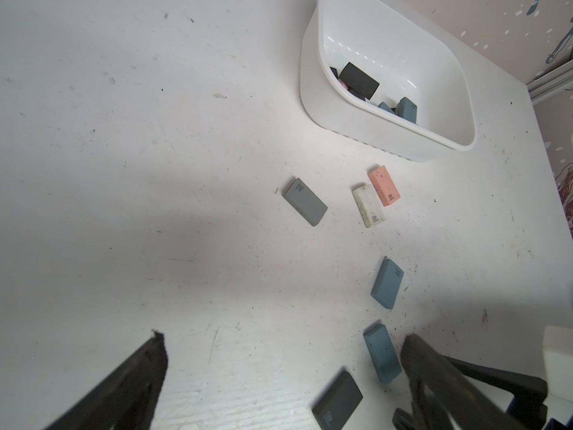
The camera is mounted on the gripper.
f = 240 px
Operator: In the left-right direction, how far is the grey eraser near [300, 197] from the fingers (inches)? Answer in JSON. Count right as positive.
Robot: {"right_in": 0.8}
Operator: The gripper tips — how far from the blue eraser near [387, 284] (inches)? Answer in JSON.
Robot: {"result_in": 8.2}
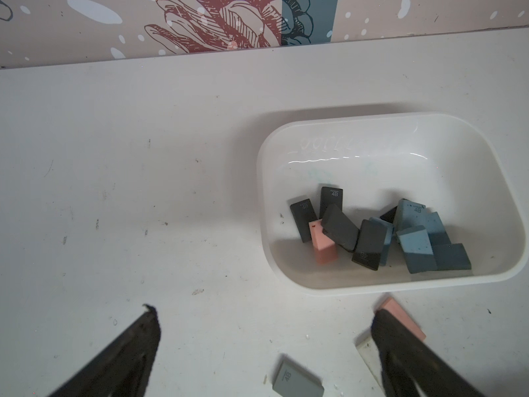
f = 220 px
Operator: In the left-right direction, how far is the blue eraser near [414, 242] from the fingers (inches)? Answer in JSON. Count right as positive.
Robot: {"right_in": 5.9}
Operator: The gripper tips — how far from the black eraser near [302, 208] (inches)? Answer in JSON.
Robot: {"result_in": 7.1}
